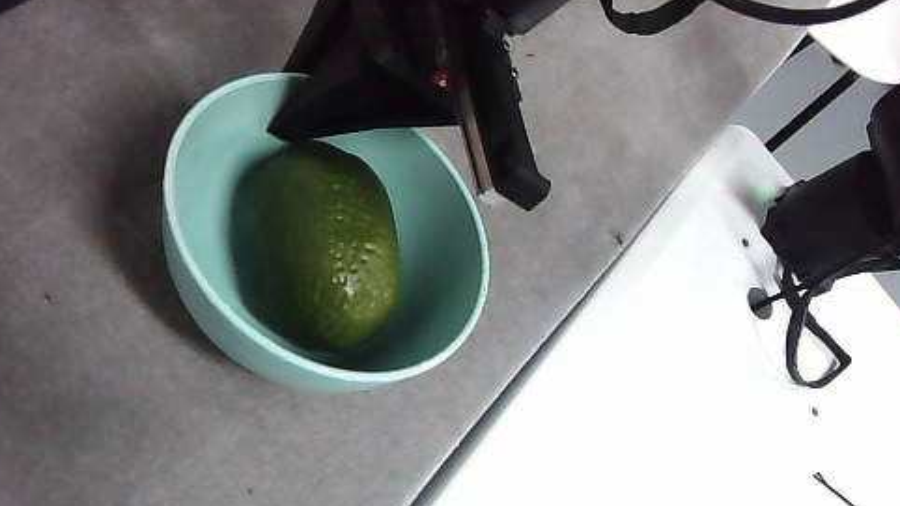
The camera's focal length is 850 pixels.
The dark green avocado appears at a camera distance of 29.4 centimetres.
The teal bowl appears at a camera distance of 26.7 centimetres.
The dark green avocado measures 5.2 centimetres across.
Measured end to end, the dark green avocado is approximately 7.8 centimetres.
